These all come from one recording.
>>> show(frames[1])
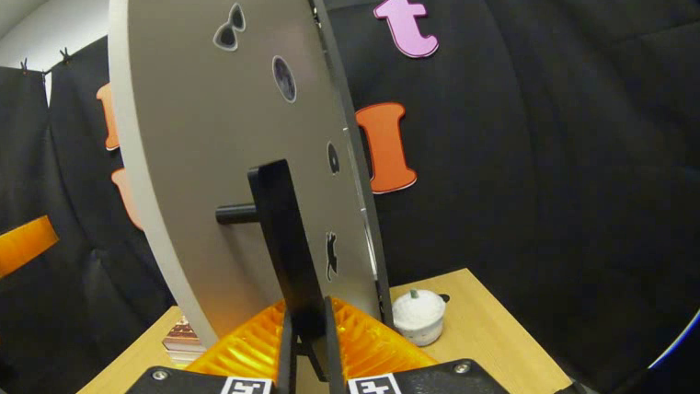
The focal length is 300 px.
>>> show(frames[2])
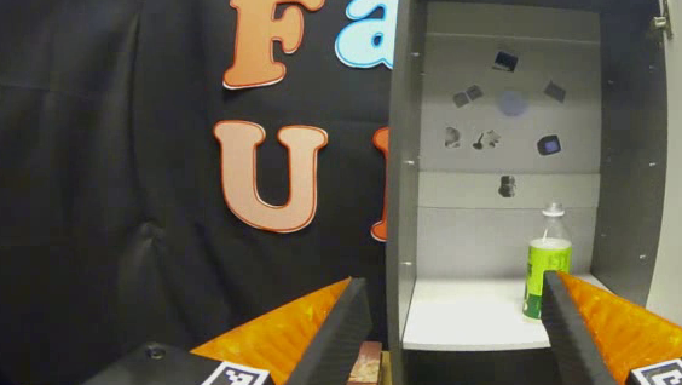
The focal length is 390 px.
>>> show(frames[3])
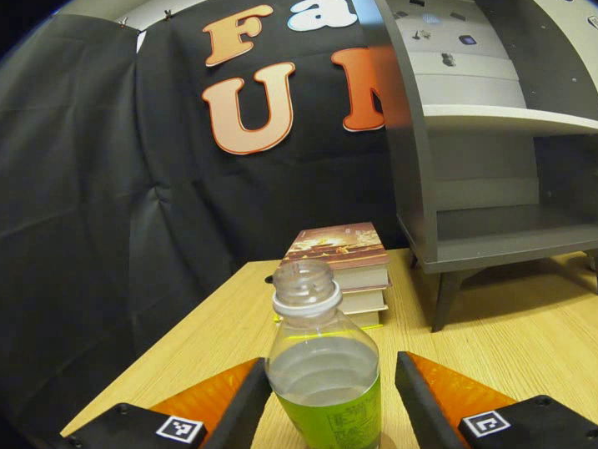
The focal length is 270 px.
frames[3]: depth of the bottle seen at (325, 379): 108 millimeters
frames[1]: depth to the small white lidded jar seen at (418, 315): 600 millimeters
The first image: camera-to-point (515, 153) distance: 895 millimeters
